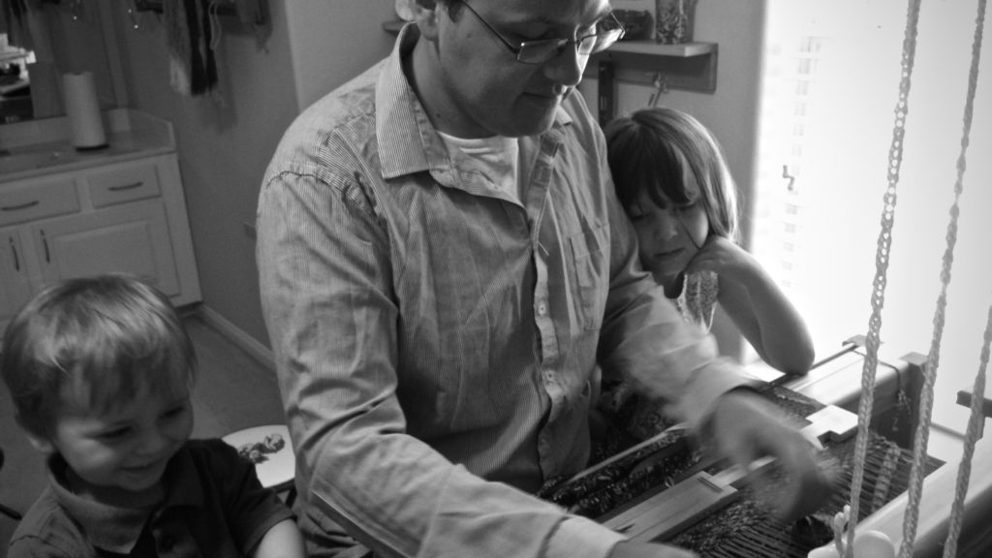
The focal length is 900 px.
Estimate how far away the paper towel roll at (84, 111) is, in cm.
375.8
